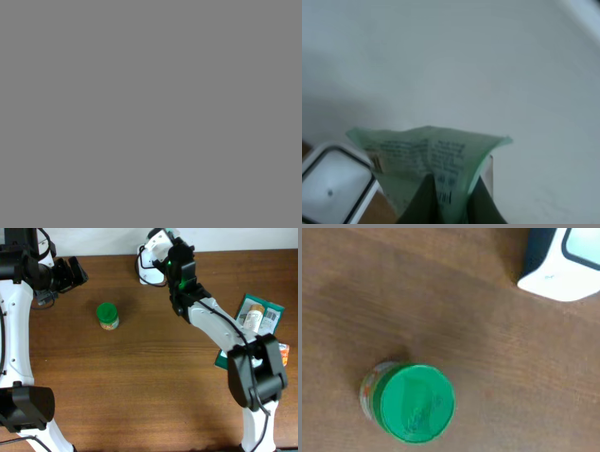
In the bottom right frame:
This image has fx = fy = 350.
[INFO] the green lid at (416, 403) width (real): 6.8 centimetres
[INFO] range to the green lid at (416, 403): 28.1 centimetres
